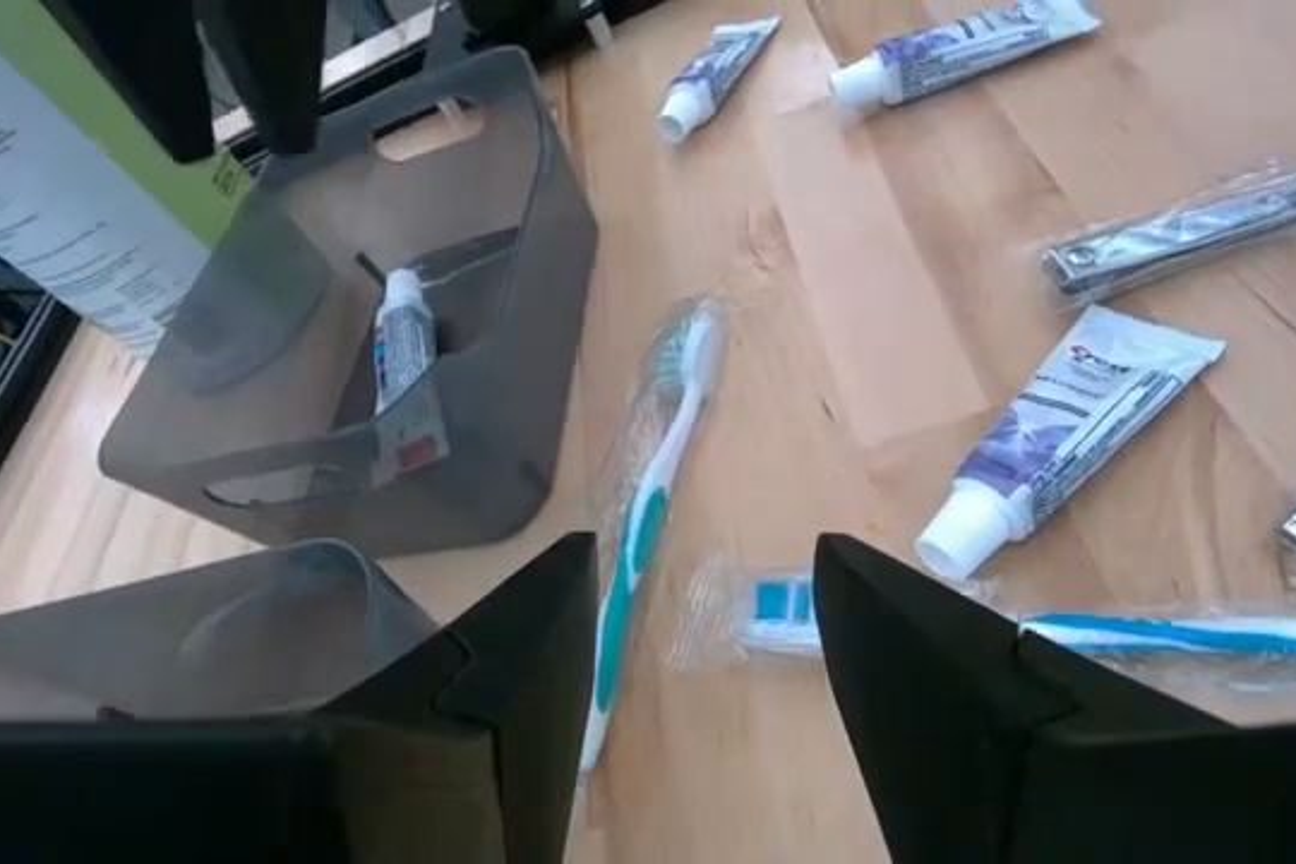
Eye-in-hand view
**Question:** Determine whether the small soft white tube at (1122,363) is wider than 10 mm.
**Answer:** yes

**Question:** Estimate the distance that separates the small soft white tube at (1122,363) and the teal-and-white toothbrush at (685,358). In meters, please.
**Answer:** 0.132 m

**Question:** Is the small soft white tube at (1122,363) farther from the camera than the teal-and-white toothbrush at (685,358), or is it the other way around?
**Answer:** the teal-and-white toothbrush

